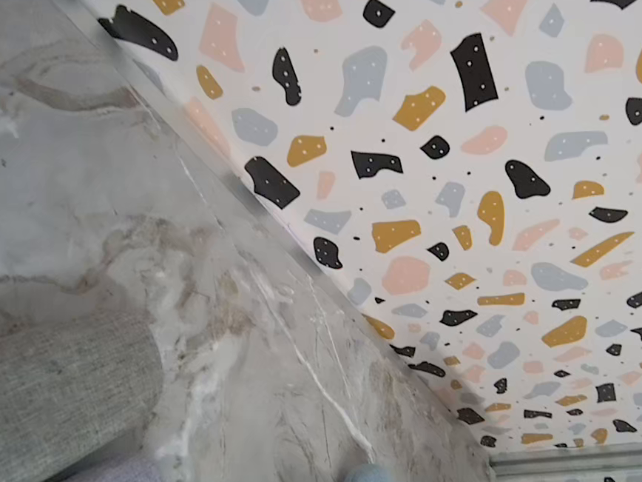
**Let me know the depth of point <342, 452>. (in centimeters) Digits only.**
43.9

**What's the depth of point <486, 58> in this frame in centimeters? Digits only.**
35.1

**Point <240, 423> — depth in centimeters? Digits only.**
34.7

